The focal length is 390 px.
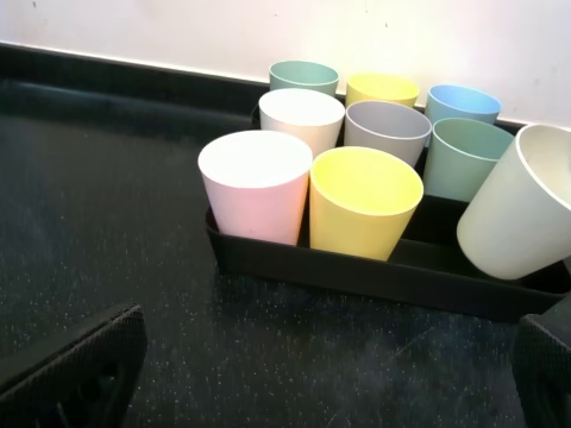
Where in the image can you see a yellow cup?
(365,203)

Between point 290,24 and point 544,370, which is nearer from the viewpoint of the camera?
point 544,370

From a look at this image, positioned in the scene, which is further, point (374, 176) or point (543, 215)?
point (374, 176)

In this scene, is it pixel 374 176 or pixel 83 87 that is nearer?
pixel 374 176

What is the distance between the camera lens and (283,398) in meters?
0.221

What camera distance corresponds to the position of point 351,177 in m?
0.293

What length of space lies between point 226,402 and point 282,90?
0.843 feet

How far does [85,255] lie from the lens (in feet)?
0.997

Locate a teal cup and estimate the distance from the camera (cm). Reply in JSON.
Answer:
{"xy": [468, 155], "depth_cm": 28.7}

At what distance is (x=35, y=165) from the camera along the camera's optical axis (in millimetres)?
397

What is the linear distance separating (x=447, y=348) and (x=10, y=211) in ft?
1.200

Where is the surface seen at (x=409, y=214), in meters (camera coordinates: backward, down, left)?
(-0.243, 0.000, -0.080)

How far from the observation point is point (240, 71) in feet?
1.655

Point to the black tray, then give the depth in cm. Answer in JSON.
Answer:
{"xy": [340, 272], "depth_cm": 26.7}

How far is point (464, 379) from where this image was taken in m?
0.235

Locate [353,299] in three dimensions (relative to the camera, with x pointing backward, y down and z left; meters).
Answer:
(-0.282, 0.063, -0.051)

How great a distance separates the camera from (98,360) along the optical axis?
0.088m

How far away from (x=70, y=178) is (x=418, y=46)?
39.9 cm

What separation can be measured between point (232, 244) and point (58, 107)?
0.381 meters

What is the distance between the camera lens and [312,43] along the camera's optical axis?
0.462m
